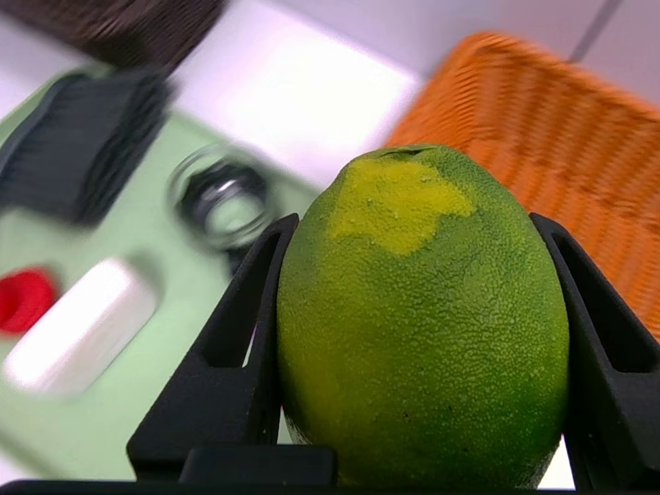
Input: Pick the nearer of the spot at (x=506, y=140) and the spot at (x=69, y=191).
Output: The spot at (x=69, y=191), it seems.
Input: Distance from the spot at (x=60, y=205) to the spot at (x=117, y=46) (centimetres)?
Output: It's about 12.9 cm.
Input: How far does the camera sit from the spot at (x=60, y=205) (centimetres)?
Output: Maybe 33.4 cm.
Input: Report the depth value at the spot at (x=117, y=46). Measure in centimetres.
Output: 35.6 cm from the camera.
Input: Work out how far the spot at (x=463, y=108) is from the spot at (x=71, y=129). Measure in centimetres.
Output: Around 30.3 cm.
Input: If I drew a straight line from the spot at (x=69, y=191) to the spot at (x=506, y=140), how long would it be (centimetres)?
Output: I'd say 35.2 cm.
